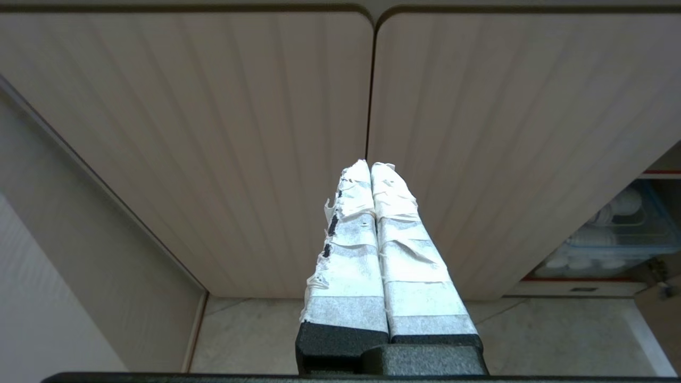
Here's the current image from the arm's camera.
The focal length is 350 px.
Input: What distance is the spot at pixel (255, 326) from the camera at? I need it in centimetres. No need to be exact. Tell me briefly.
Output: Maybe 102 cm.
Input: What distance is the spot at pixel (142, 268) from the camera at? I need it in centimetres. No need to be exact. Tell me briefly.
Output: Maybe 74 cm.
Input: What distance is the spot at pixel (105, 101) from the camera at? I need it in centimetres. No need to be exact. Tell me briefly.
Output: Maybe 41 cm.
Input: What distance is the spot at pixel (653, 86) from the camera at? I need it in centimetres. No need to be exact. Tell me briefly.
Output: Maybe 38 cm.
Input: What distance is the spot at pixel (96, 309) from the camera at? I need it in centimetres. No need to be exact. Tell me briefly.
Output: Maybe 60 cm.
